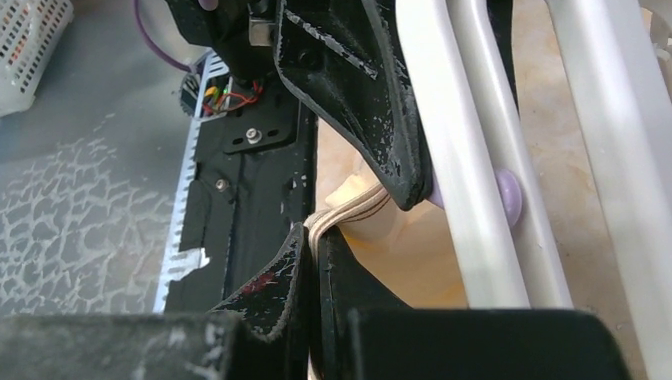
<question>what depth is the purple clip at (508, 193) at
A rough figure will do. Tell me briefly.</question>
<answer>9 cm from the camera.</answer>
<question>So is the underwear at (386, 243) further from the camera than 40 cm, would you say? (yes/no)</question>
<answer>No</answer>
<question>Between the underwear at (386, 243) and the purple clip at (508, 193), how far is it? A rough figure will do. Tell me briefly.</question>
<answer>Roughly 8 cm.</answer>
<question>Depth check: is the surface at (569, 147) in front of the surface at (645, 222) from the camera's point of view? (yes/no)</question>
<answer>No</answer>
